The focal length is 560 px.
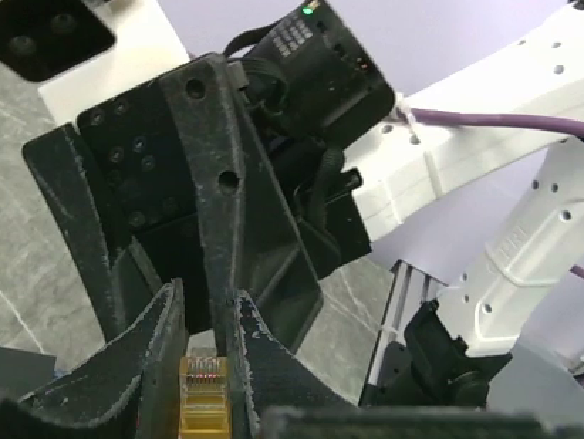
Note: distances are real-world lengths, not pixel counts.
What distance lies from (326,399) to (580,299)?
2.686ft

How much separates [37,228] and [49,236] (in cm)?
1.7

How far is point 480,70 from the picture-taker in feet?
1.129

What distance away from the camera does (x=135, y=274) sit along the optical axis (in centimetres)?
18.9

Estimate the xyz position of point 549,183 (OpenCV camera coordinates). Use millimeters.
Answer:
(186, -26, 426)

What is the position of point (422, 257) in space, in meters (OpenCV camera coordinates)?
(0.192, 0.057, 0.848)

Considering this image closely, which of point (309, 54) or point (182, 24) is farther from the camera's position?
point (182, 24)

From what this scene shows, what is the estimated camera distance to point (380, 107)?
11.59 inches

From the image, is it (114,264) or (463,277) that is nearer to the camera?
(114,264)

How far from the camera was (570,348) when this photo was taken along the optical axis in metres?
0.828

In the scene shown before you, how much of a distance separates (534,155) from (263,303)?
63.9 centimetres

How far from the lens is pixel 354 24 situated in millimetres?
718

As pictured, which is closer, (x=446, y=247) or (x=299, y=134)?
(x=299, y=134)

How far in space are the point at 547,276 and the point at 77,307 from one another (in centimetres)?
41.8

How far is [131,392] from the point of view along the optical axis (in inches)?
2.97

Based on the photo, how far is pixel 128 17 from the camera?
8.00 inches

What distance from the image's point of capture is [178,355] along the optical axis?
94 mm
